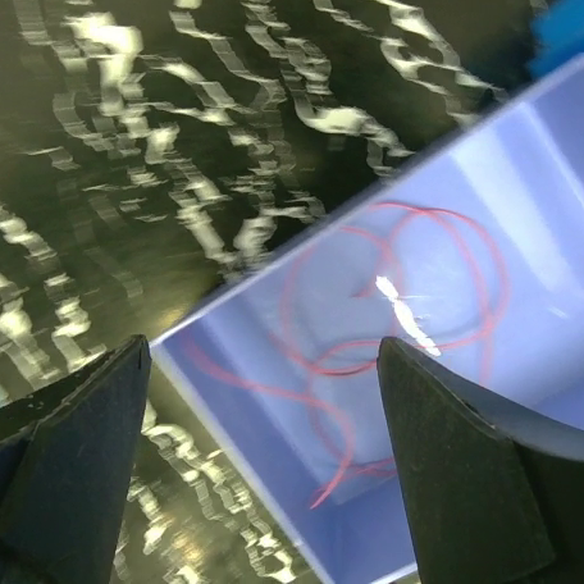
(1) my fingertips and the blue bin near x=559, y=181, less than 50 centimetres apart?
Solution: Yes
